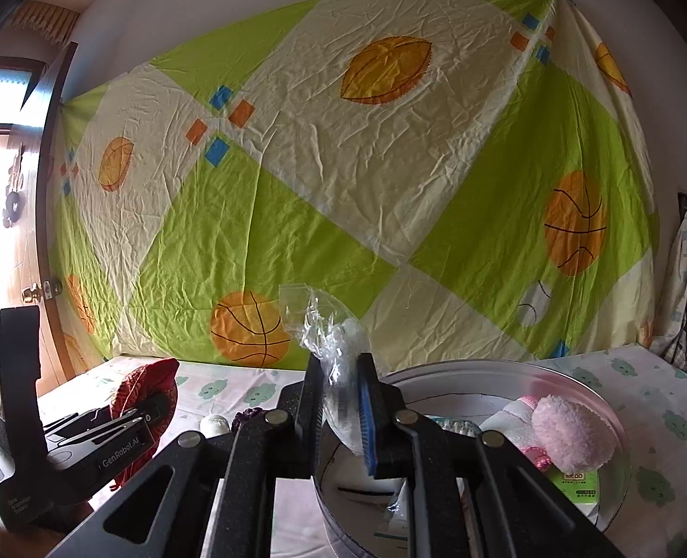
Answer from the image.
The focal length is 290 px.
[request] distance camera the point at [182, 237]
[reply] 42.2 centimeters
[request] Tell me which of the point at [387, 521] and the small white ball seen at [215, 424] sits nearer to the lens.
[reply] the point at [387, 521]
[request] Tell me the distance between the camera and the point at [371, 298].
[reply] 40.7 centimeters
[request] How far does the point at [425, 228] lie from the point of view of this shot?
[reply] 36.2 centimeters
